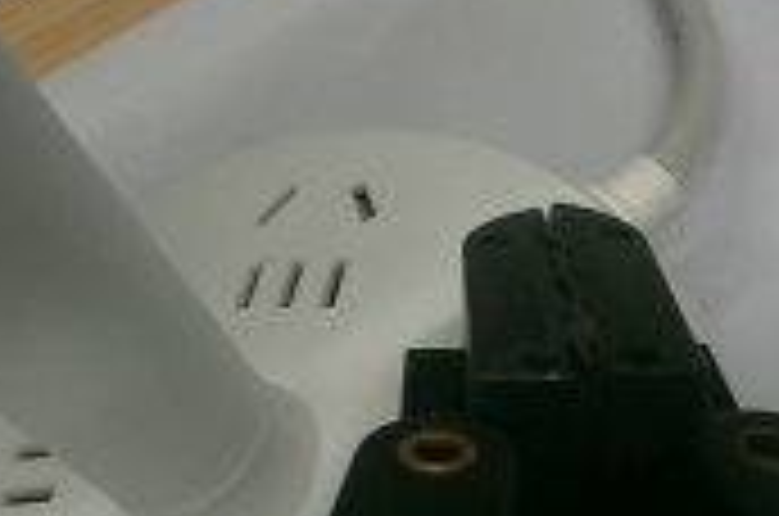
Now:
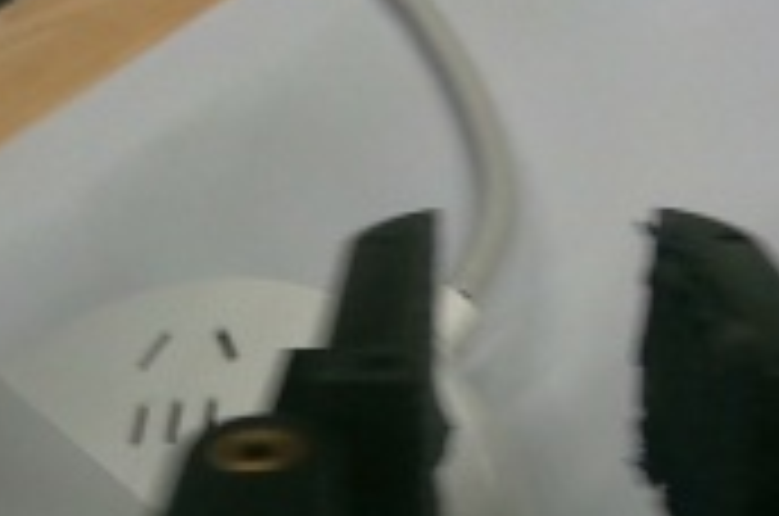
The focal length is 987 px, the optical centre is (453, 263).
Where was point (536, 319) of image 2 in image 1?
[743, 218]
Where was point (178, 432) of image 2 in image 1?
[297, 295]
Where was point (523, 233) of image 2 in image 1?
[728, 121]
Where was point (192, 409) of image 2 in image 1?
[316, 270]
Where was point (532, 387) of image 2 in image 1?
[735, 297]
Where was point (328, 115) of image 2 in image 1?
out of view
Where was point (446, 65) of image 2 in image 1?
out of view
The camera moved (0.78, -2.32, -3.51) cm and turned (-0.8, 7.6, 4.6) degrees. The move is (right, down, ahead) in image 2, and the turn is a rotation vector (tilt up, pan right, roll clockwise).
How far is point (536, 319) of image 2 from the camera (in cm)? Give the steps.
Same point in image 1: (743, 218)
Lens distortion: small
With the camera's turn undone = (743, 218) rotated by (0.8, -7.6, -4.6) degrees = (601, 188)
Shift in y = 188 - 319 = -131 px
Pixels from centre = 188 - 263 = -75 px
Depth = (focal length × move down - pixels from centre × move ahead) / shift = (987 × (-2.32) - (-75) × (-3.51)) / (-131) = (-2289.84 - 263.25) / (-131) = -2553.09 / (-131) = 19.5 cm
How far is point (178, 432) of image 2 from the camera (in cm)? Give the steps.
Same point in image 1: (297, 295)
Lens distortion: small
With the camera's turn undone = (297, 295) rotated by (0.8, -7.6, -4.6) degrees = (162, 300)
Shift in y = 300 - 432 = -132 px
Pixels from centre = 300 - 263 = 37 px
Depth = (focal length × move down - pixels from centre × move ahead) / shift = (987 × (-2.32) - 37 × (-3.51)) / (-132) = (-2289.84 - (-129.87)) / (-132) = -2159.97 / (-132) = 16.4 cm
